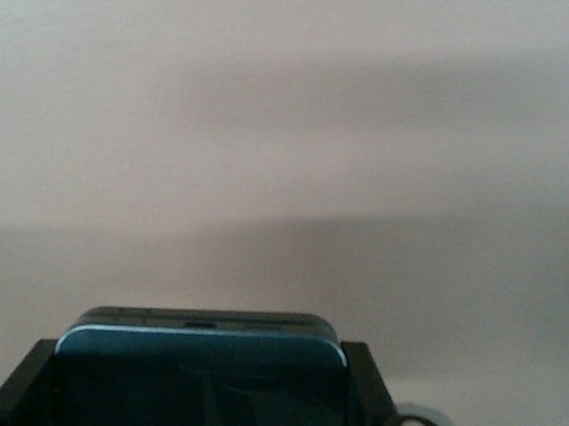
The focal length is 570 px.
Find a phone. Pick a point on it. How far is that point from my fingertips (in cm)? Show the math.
Where the fingertips would meet: at (206, 364), depth ~ 16.4 cm
Phone: at (192, 407), depth ~ 13.3 cm
Forward = object depth - fingertip depth = 13.3 - 16.4 = -3.1 cm
Right of the fingertips ~ -0.1 cm
Down from the fingertips ~ -0.1 cm
Distance = sqrt(forward**2 + right**2 + down**2) = sqrt((-3.1)**2 + (-0.1)**2 + (-0.1)**2) = 3.1 cm
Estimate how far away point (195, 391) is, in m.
0.133
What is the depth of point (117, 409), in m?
0.134
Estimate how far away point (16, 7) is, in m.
0.254
